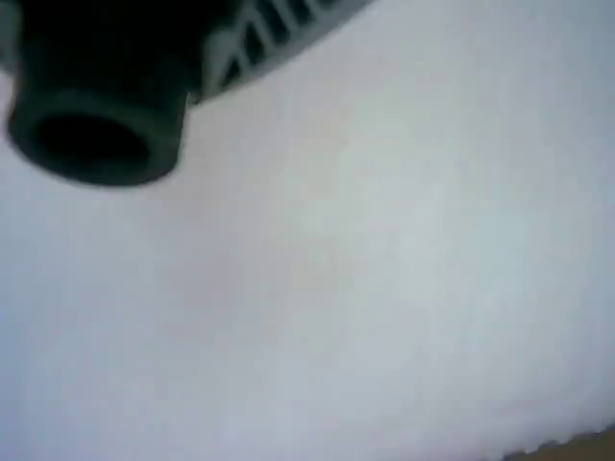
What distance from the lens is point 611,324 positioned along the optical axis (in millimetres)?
192
